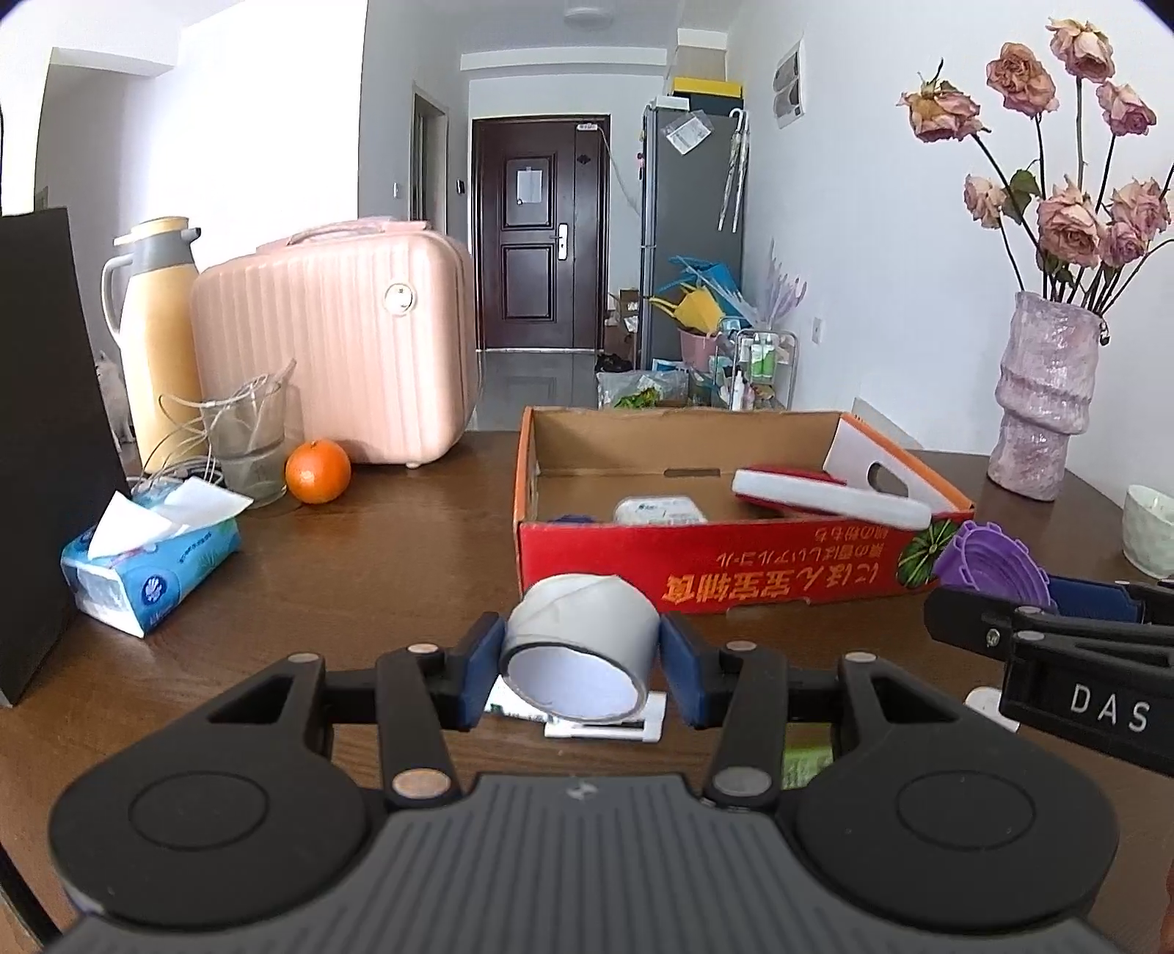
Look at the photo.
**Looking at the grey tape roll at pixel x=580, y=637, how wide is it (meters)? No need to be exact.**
Just about 0.04 meters.

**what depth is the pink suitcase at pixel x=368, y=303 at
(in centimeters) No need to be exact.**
Somewhere near 46 centimeters.

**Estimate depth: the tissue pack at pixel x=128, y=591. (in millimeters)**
I'd say 269 millimeters.

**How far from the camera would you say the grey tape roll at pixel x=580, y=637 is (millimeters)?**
131 millimeters, roughly.

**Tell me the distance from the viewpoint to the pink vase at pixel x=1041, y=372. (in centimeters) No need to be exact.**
About 45 centimeters.

